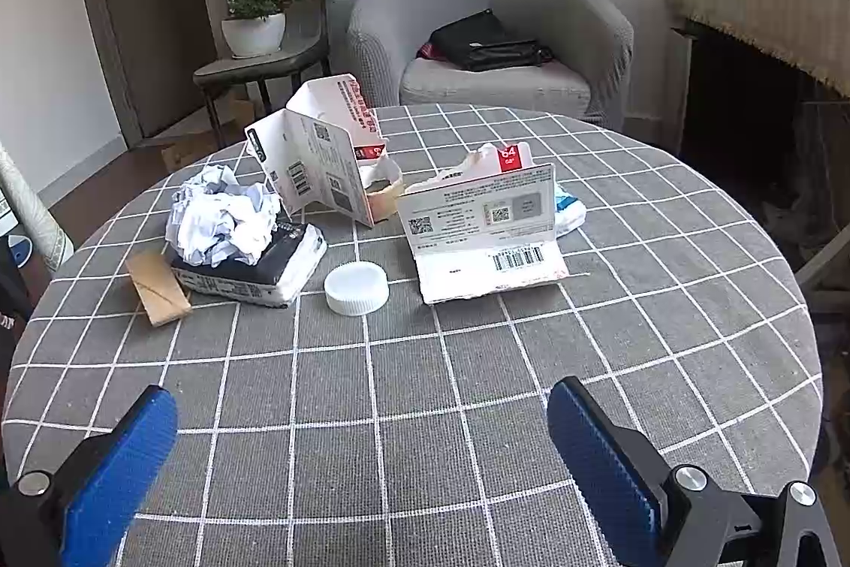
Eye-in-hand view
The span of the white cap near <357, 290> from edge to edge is 3.0 cm.
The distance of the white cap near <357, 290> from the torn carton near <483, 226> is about 6.8 cm.
